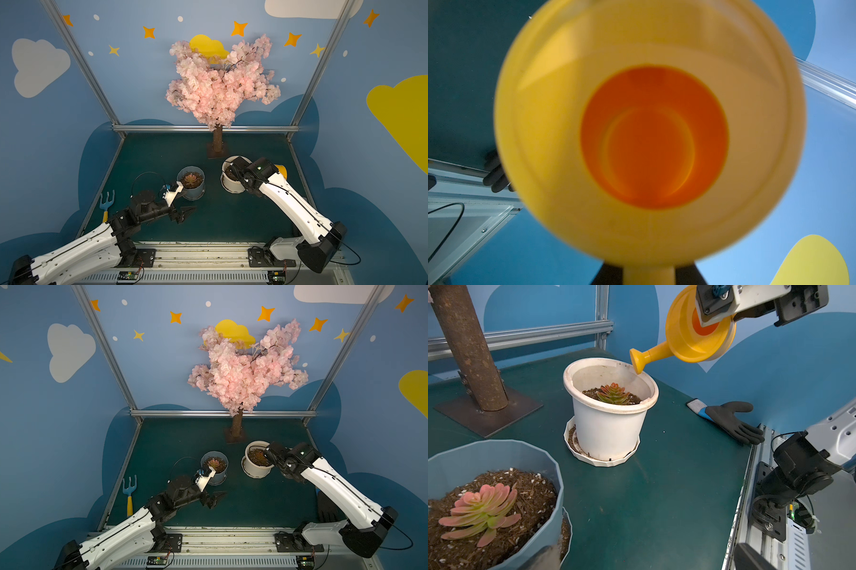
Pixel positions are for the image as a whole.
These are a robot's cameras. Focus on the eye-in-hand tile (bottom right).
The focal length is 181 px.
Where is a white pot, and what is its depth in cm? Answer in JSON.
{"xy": [608, 431], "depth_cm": 31.0}
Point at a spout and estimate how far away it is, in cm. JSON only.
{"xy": [637, 360], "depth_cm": 32.2}
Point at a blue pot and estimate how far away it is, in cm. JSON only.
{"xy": [475, 459], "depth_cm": 20.1}
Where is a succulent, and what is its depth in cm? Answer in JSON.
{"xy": [613, 393], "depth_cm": 32.8}
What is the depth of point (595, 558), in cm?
25.9
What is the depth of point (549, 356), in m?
0.609
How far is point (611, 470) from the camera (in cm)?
36.4
